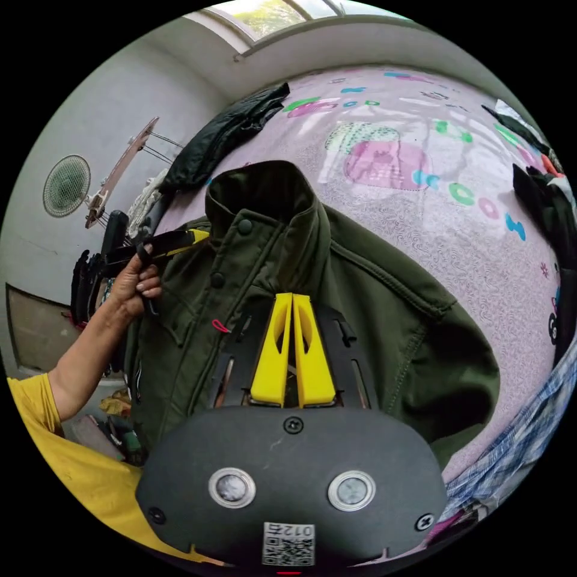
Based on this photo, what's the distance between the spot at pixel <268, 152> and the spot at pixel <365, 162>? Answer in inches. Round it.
I get 9 inches.
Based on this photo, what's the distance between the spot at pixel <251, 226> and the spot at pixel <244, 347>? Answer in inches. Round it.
I get 6 inches.
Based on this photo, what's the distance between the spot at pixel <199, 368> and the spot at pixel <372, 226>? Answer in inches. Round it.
I get 11 inches.
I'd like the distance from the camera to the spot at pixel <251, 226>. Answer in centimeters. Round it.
Approximately 18 centimeters.
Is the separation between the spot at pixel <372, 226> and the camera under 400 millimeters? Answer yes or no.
yes
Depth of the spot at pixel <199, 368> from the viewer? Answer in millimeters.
I'd say 186 millimeters.
